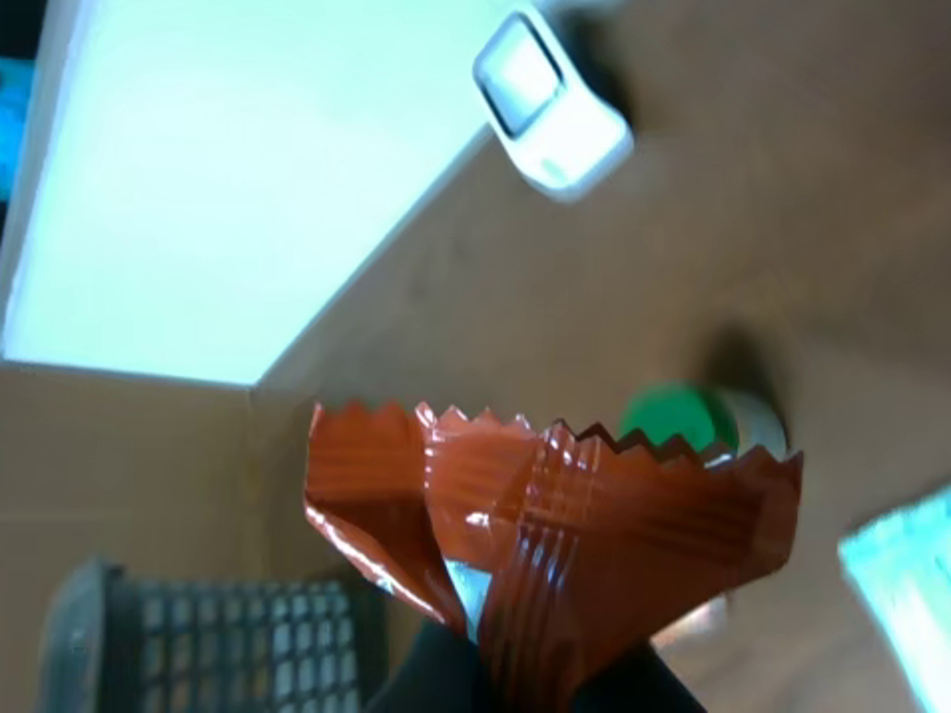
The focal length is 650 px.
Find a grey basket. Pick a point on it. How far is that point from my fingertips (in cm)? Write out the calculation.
Where the fingertips would meet: at (509, 589), depth ≈ 9.5 cm
Grey basket: at (160, 646), depth ≈ 53.3 cm
Forward = object depth − fingertip depth = 53.3 − 9.5 = 43.8 cm
Right of the fingertips ≈ -29.1 cm
Down from the fingertips ≈ 21.0 cm
Total distance = √(forward² + right² + down²) = √(43.8² + (-29.1)² + 21.0²) = 56.6 cm
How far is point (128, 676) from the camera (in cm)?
50.1
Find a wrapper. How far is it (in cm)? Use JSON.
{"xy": [553, 534], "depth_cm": 7.6}
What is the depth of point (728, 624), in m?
0.399
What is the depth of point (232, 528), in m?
0.965
